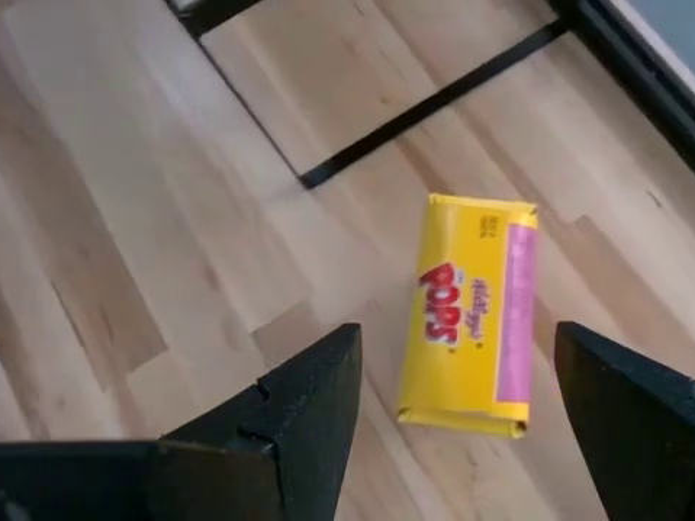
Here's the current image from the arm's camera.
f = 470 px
Q1. I need the approach-axis distance from the fingertips to the yellow cereal box near (470,337). [cm]
A1. 2.9

Q2. Q: lateral offset of the yellow cereal box near (470,337) from the end effector's fingertips. [cm] Count left as positive.
A2. -0.5

